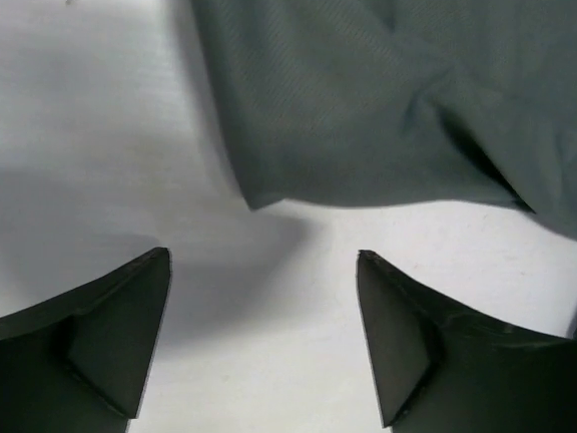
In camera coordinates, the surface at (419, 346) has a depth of 8.5 cm.
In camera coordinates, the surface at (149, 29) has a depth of 11.6 cm.
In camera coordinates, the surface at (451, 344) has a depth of 6.9 cm.
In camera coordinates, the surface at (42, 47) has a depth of 10.8 cm.
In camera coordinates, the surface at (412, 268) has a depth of 22.0 cm.
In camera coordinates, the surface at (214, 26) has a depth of 12.2 cm.
